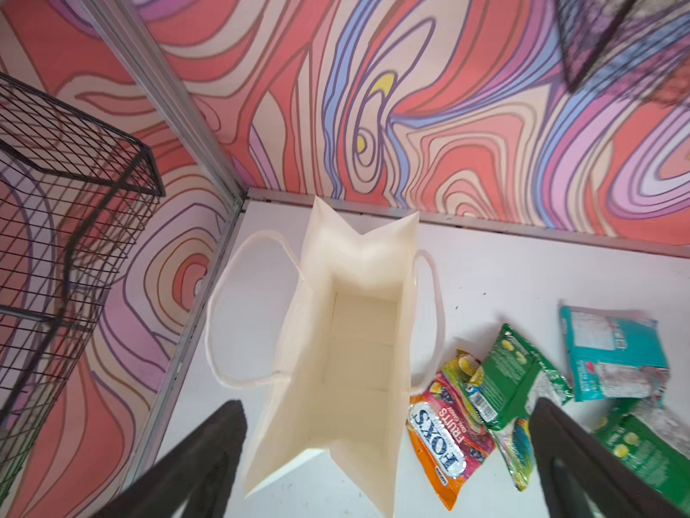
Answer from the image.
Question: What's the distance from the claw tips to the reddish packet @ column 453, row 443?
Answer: 36.2cm

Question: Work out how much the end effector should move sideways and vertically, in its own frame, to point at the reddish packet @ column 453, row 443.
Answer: 9.8cm right, 29.8cm down

